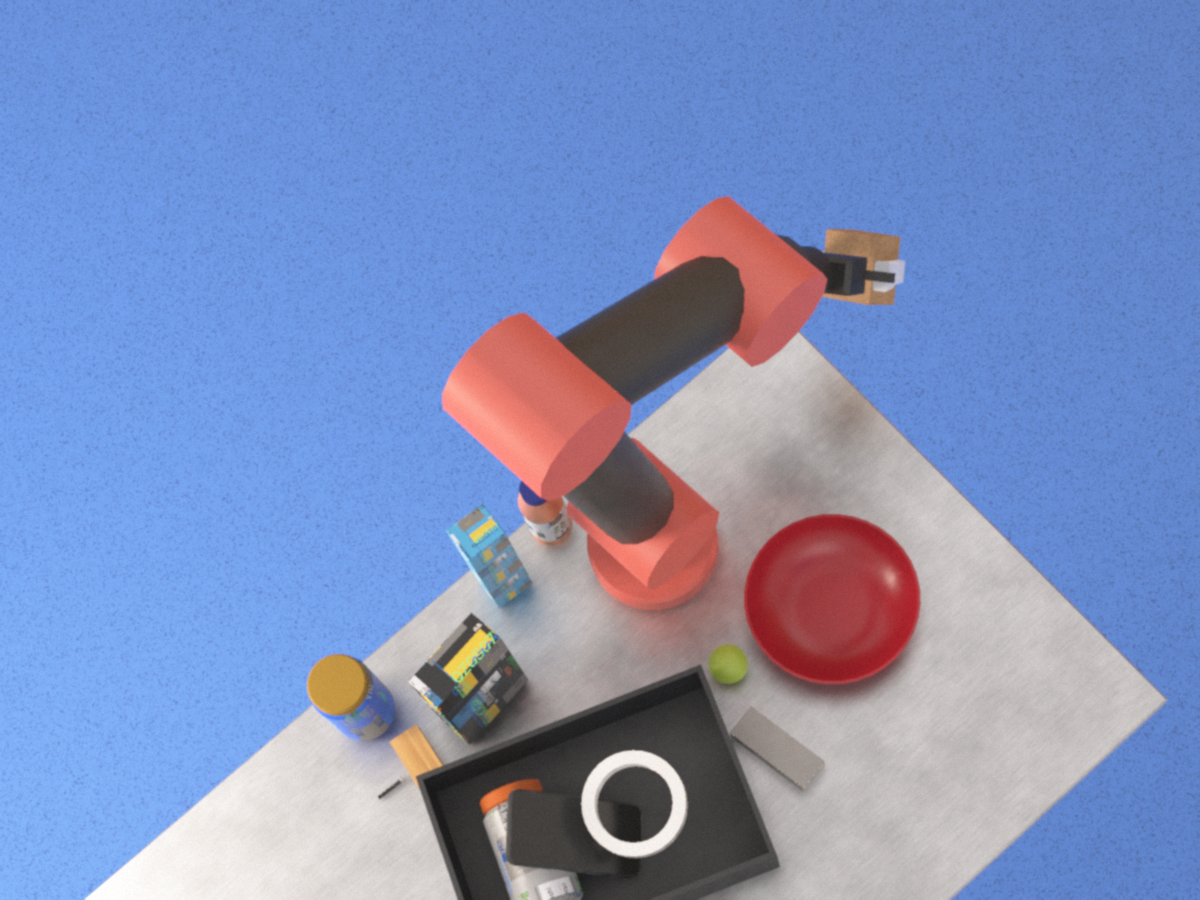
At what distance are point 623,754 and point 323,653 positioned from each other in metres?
1.03

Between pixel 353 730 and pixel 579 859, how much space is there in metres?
0.26

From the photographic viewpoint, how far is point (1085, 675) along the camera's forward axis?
7.055 feet

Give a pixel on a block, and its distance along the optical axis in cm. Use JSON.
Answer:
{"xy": [415, 752], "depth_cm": 218.0}

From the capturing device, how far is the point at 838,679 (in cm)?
214.3

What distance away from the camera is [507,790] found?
211.1 cm

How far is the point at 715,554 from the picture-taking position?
2204 mm

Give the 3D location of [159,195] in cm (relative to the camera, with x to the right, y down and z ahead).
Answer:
(-67.2, -38.8, 331.1)

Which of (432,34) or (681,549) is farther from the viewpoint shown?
(432,34)

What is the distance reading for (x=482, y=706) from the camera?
7.042 feet

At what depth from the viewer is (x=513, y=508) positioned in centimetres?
308.2

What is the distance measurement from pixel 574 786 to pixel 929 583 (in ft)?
1.35

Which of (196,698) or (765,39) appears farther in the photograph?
(765,39)

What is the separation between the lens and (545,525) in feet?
7.19

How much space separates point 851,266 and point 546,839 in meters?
0.62

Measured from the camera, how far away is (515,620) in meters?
2.24

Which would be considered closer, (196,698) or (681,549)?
(681,549)

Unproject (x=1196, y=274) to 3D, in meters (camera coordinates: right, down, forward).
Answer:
(0.846, -0.249, 3.076)
